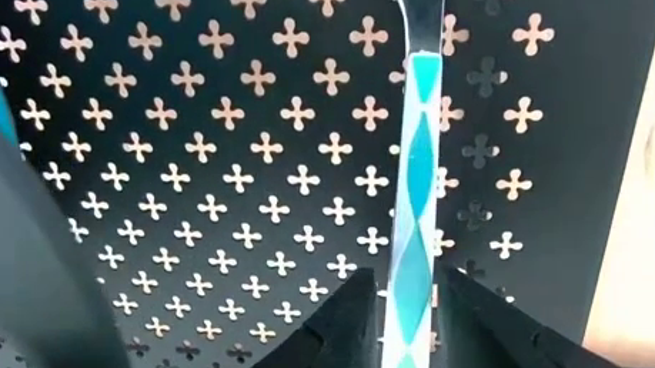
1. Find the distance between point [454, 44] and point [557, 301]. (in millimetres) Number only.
67
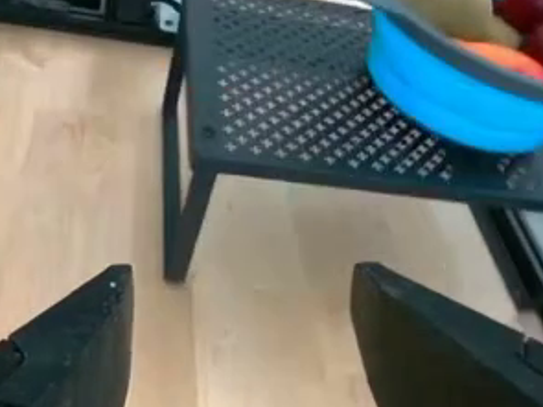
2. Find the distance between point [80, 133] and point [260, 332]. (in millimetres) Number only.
241
